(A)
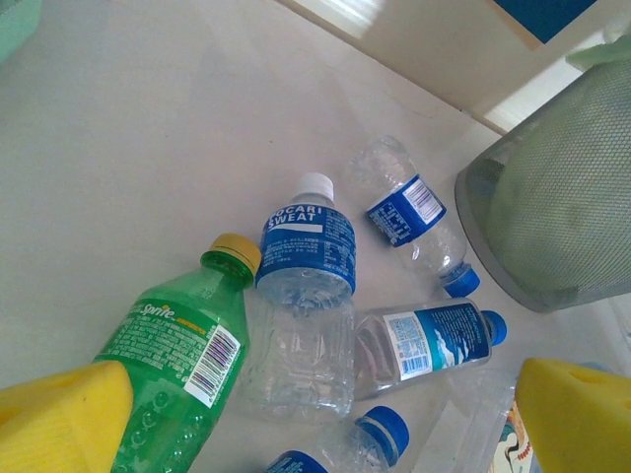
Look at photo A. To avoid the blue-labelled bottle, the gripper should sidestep left.
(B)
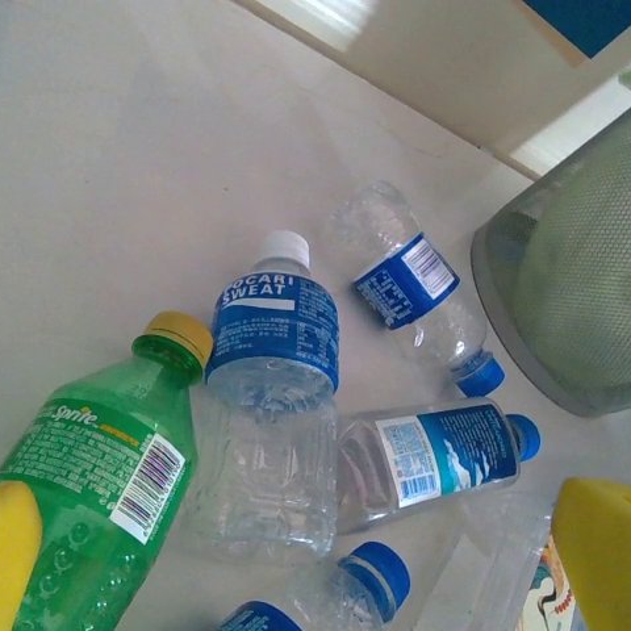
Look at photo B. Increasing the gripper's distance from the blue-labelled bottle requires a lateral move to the left.
